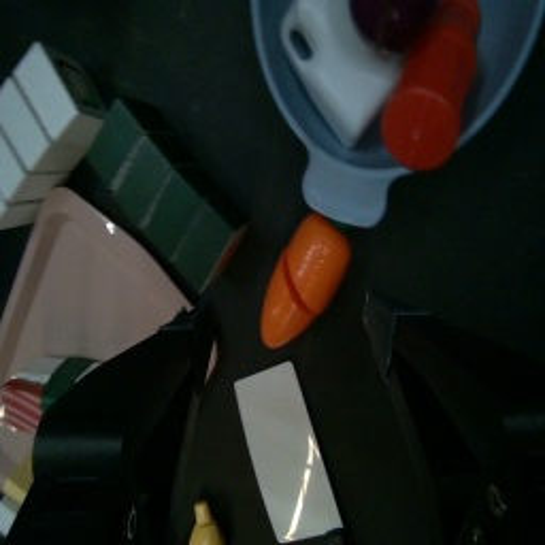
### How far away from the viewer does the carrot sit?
19.5 cm

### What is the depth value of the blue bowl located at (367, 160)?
16.8 cm

